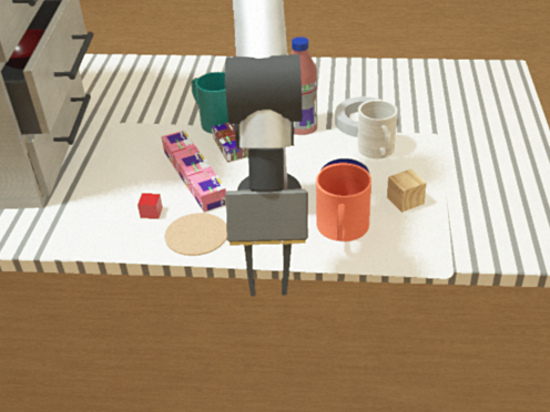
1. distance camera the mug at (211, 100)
1.34 m
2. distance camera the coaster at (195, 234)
1.16 m
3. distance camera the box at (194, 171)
1.23 m
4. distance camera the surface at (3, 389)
1.97 m
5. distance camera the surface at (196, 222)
1.18 m
